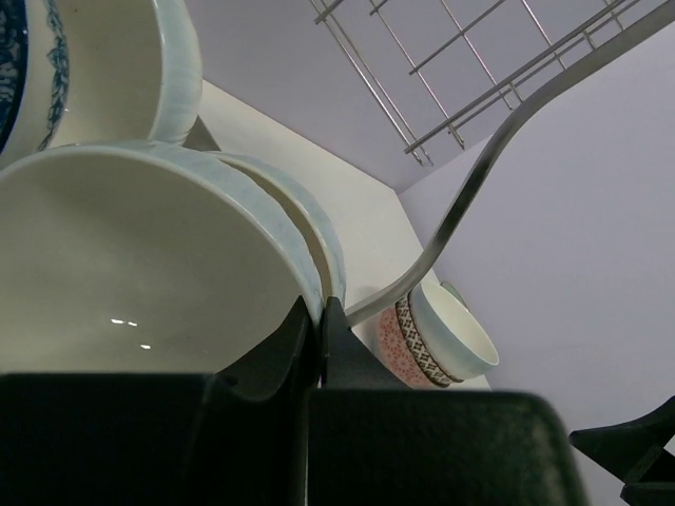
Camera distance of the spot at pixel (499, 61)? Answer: roughly 25.8 in
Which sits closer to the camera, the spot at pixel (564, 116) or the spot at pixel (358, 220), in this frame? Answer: the spot at pixel (358, 220)
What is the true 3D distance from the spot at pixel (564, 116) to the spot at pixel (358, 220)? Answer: roughly 19.2 in
